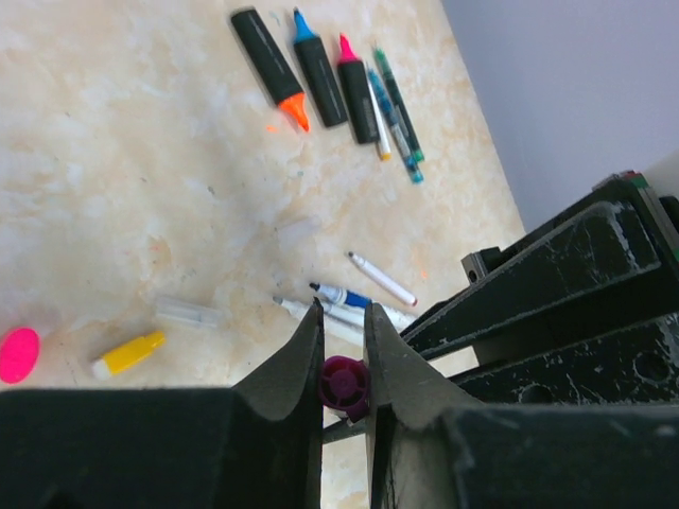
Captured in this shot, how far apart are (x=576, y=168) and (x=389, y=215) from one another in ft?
0.972

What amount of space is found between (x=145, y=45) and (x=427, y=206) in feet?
0.930

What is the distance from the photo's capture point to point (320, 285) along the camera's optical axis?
0.356 meters

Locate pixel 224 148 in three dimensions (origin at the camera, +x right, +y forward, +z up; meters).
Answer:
(-0.082, 0.329, 0.076)

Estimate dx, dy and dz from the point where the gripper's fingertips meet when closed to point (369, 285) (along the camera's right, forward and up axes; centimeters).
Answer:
(2.4, 25.0, -0.8)

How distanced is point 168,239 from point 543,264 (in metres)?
0.235

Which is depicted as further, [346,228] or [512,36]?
[512,36]

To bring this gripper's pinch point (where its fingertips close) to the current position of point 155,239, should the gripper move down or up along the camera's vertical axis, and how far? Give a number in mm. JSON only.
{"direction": "up", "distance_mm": 29}

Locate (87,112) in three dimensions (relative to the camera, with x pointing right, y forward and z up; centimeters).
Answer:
(-15.1, 27.5, 8.5)

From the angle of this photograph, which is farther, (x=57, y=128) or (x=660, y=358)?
(x=57, y=128)

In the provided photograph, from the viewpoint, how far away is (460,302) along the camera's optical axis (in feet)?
0.492

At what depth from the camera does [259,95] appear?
0.355m

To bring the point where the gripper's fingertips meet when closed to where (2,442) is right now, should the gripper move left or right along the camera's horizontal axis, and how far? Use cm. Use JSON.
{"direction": "left", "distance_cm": 2.7}

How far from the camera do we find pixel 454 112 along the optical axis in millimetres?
518

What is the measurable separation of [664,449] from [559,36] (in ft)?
1.982

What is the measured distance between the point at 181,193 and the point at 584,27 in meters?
0.476

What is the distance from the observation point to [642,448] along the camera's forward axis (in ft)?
0.104

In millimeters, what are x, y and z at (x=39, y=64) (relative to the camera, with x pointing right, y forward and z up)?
(-171, 263, 109)

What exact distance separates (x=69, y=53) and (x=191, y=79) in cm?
7.5

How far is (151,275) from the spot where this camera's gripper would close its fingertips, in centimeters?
18.1

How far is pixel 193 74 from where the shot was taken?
0.322 metres

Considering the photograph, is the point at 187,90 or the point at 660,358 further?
the point at 187,90

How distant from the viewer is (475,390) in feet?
0.475

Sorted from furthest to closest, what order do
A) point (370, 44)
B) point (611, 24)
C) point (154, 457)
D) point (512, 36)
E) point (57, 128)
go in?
point (512, 36), point (611, 24), point (370, 44), point (57, 128), point (154, 457)

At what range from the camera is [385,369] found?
0.299ft

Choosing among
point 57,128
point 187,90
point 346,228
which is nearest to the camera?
point 57,128

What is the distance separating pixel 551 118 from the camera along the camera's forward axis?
56.5cm
